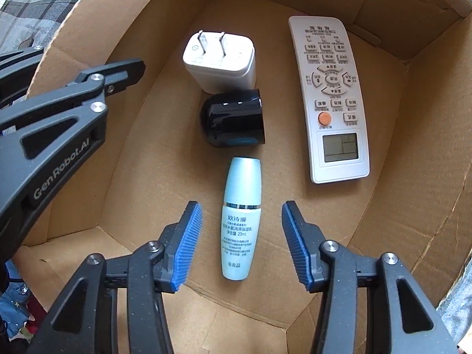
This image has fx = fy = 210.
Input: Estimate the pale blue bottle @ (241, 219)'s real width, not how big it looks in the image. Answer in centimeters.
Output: 2.6 cm.
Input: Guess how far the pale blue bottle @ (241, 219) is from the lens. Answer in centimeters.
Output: 13.0 cm.
